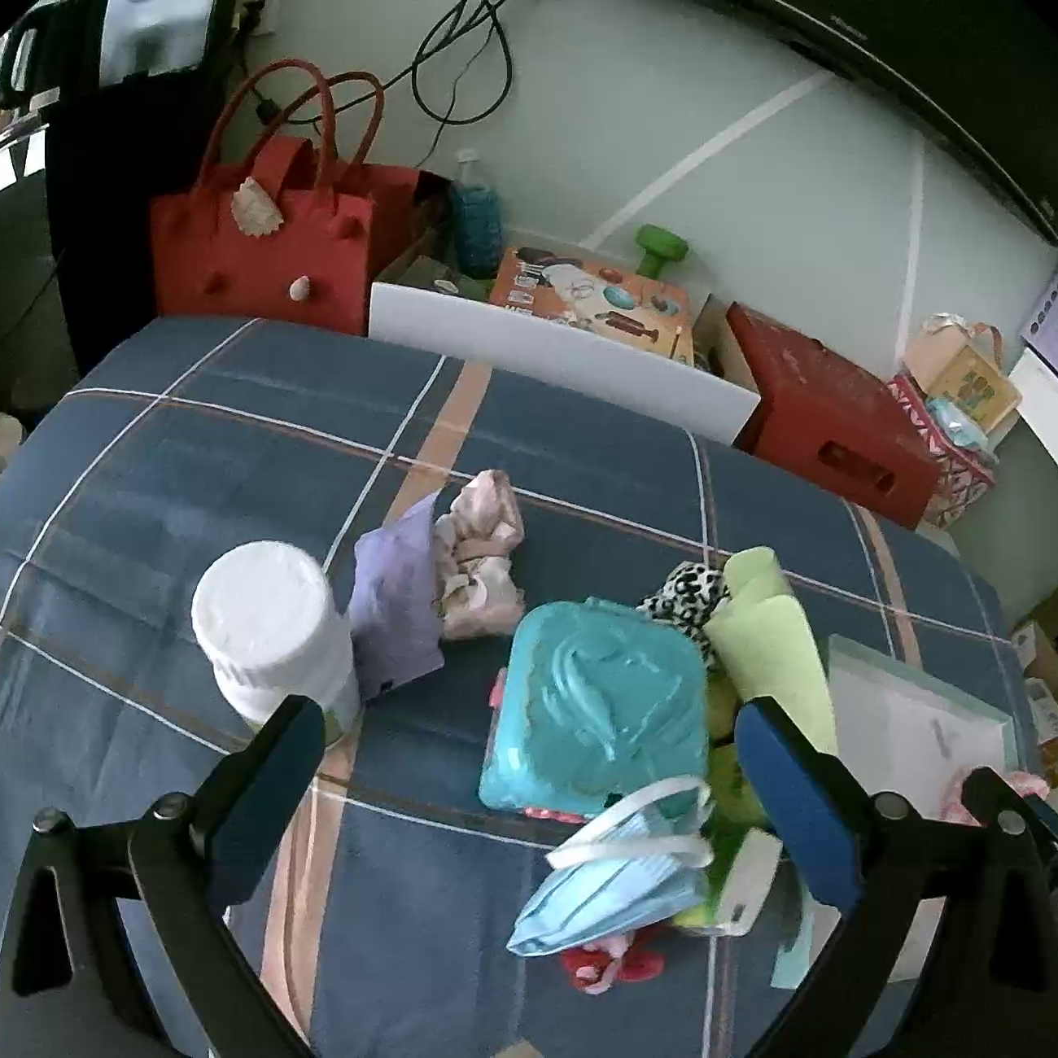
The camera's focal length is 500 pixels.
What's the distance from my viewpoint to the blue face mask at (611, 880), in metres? approx. 0.142 m
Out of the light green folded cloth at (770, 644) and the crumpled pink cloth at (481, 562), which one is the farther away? the crumpled pink cloth
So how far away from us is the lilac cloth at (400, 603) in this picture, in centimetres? approx. 23.2 cm
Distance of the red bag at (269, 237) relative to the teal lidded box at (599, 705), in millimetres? approx. 535 mm
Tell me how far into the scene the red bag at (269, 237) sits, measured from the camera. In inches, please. approx. 15.4 in
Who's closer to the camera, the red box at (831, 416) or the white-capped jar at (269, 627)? the white-capped jar
